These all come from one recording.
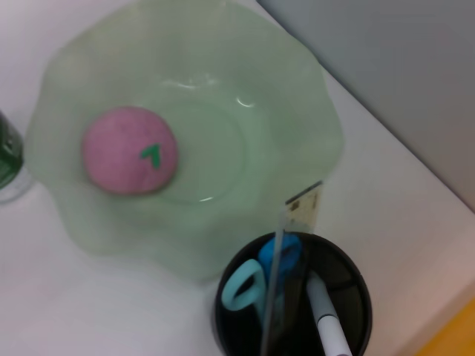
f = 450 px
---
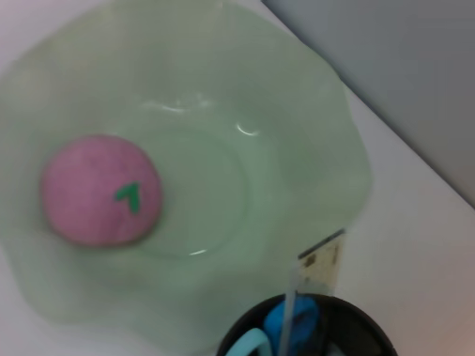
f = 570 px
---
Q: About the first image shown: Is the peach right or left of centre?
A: left
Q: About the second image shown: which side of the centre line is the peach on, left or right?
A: left
